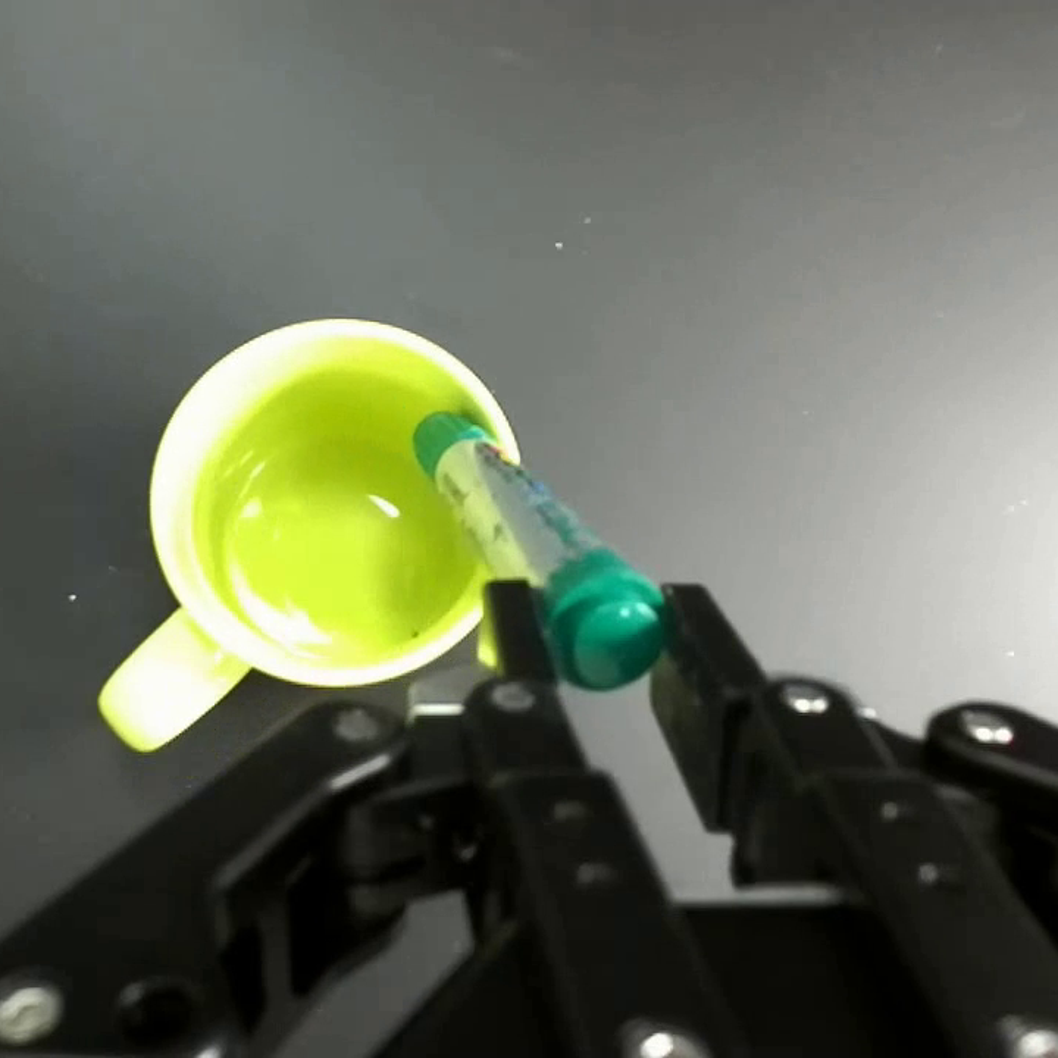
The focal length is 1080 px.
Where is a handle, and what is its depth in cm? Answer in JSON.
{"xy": [177, 673], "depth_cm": 25.3}
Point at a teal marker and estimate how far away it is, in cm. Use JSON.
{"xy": [601, 600], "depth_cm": 16.0}
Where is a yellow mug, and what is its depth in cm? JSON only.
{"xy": [321, 567], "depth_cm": 33.4}
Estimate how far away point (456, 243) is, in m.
0.356
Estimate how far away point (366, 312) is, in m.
0.351
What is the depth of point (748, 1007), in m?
0.084
